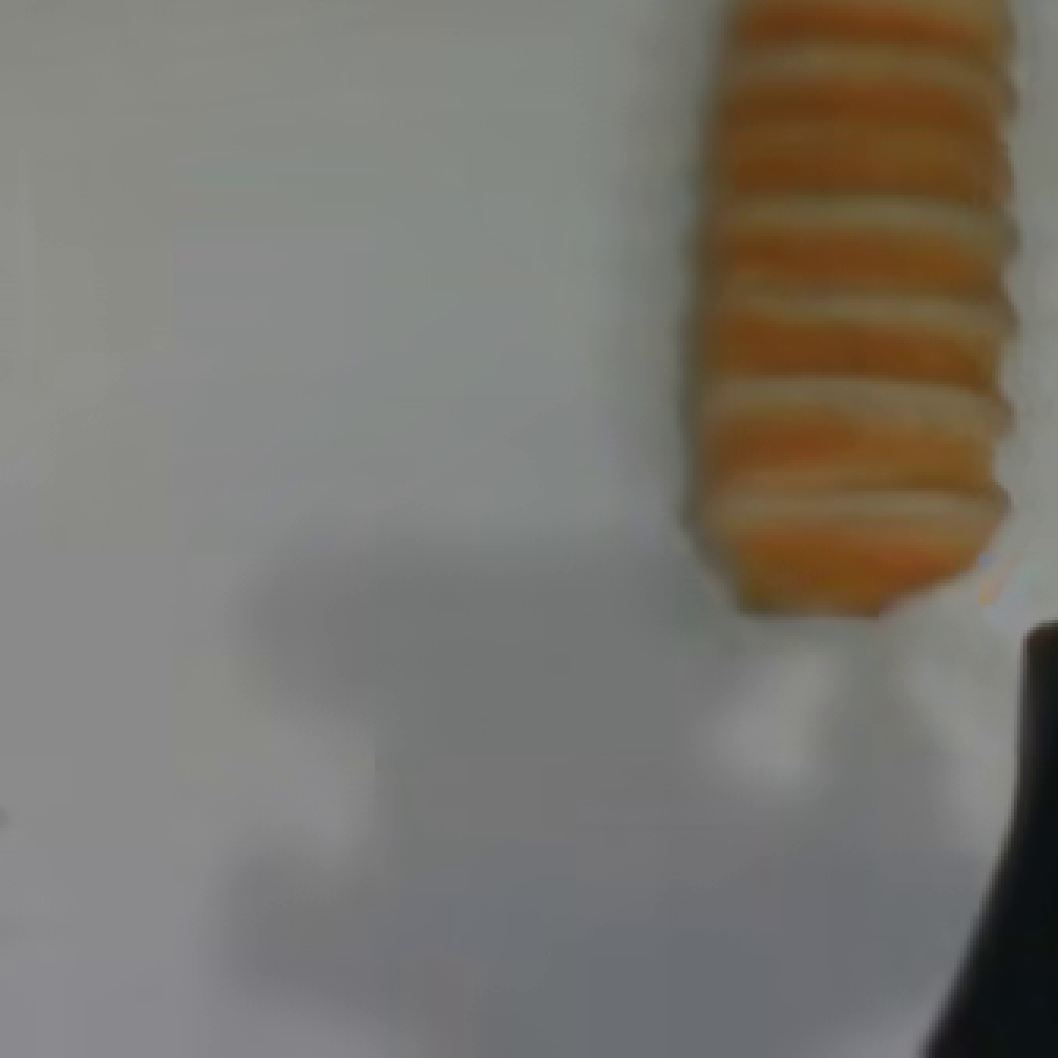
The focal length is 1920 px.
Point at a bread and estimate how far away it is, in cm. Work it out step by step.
Position in the image: (858, 237)
Opposite edges: (699, 248), (1007, 259)
Apparent span = √((1007 - 699)² + (259 - 248)²) = 308 px
Actual span ≈ 6.2 cm
Distance = focal length · actual span / apparent span = 1920 · 6.2 / 308 = 38.6 cm
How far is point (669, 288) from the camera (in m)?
0.408
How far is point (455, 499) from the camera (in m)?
0.395
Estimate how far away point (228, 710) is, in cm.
38.2
